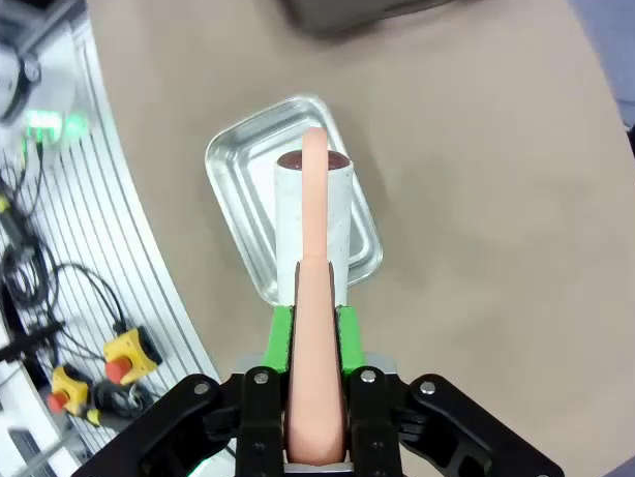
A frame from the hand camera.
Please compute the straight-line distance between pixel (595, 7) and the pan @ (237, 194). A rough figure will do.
165 centimeters
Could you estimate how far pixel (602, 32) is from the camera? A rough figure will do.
103 centimeters
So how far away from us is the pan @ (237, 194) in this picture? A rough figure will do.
39 centimeters
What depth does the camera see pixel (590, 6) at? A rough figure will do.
102 centimeters
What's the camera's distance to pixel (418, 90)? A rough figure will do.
37 centimeters
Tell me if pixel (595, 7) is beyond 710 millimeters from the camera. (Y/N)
Y
